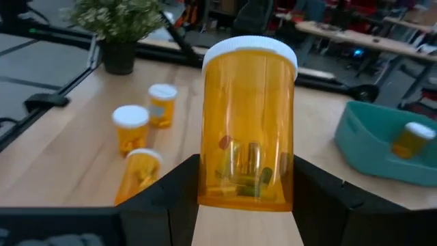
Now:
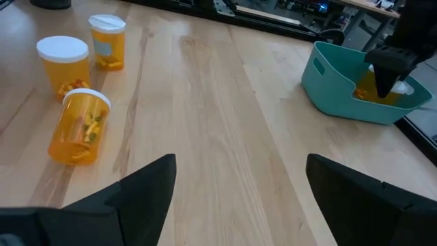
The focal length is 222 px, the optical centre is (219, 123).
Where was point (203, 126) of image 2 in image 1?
hidden
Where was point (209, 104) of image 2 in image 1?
hidden
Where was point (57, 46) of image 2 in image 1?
[127, 114]
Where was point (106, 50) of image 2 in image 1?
[160, 113]
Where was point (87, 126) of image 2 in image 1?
[142, 179]
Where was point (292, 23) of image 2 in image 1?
[324, 77]
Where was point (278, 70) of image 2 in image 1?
[310, 125]
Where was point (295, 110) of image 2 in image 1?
[328, 167]
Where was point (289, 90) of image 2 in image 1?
[321, 146]
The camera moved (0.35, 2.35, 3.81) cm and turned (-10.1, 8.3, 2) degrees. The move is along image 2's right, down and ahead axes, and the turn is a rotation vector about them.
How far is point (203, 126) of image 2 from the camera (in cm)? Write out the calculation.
Same point in image 1: hidden, so can't triangulate
Estimated depth ≈ 29.6 cm
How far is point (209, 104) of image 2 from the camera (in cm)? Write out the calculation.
Same point in image 1: hidden, so can't triangulate
Estimated depth ≈ 33.1 cm
